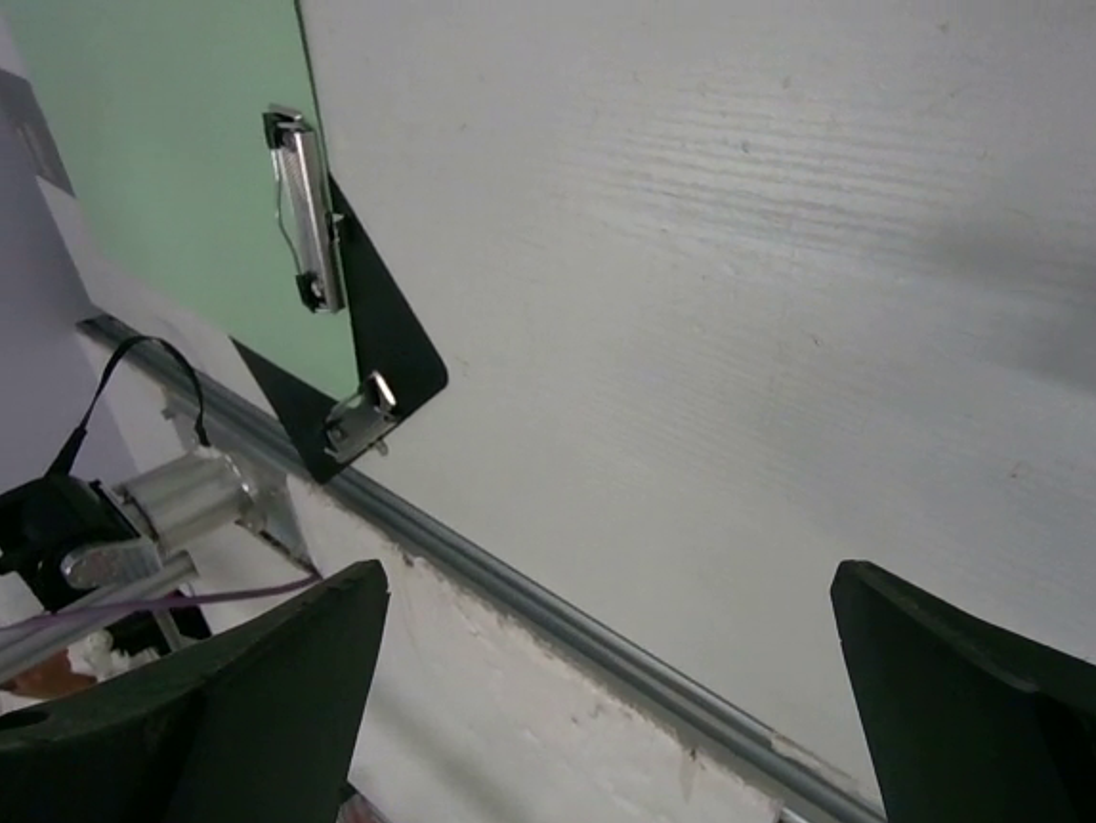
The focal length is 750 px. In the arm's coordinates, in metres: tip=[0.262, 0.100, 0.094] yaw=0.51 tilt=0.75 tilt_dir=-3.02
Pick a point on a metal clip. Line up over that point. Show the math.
Metal clip: pixel (298, 170)
Going straight down, the gripper lands at: (850, 387)
Offset right in the image ~ -0.267 m
Offset up in the image ~ 0.026 m
Image right, in the arm's axes = (cos(yaw), sin(yaw)) = (cos(0.51), sin(0.51)) = (0.873, 0.488)
Image up, in the arm's axes = (-sin(yaw), cos(yaw)) = (-0.488, 0.873)
Move = offset right * image right + offset up * image up = -0.267 * (0.873, 0.488) + 0.026 * (-0.488, 0.873) = (-0.246, -0.108) m
New position = tip + move = (0.262, 0.100) + (-0.246, -0.108) = (0.016, -0.008) m
Distance to move = sqrt((-0.246)**2 + (-0.108)**2) = 0.269 m
Lined up already (within 0.02 m)? 0.269 >= 0.02, so no
